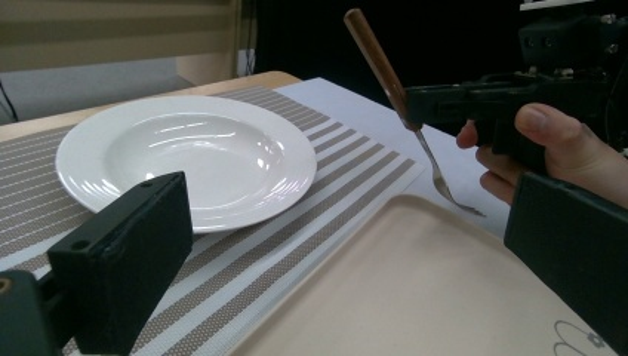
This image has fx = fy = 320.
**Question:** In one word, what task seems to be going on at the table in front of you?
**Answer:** Tableware-handling

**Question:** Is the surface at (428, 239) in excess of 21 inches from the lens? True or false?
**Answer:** False

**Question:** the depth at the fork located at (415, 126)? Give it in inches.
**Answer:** About 9.5 inches

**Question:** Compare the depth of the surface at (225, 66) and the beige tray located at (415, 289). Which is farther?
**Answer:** The surface at (225, 66)

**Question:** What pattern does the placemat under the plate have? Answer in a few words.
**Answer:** Grey-brown and white stripes

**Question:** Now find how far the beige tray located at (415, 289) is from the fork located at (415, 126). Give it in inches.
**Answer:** About 4.9 inches

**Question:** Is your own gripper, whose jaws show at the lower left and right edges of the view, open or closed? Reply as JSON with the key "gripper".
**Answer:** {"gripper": "open"}

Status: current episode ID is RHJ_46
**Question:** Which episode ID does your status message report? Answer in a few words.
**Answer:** Episode RHJ_46

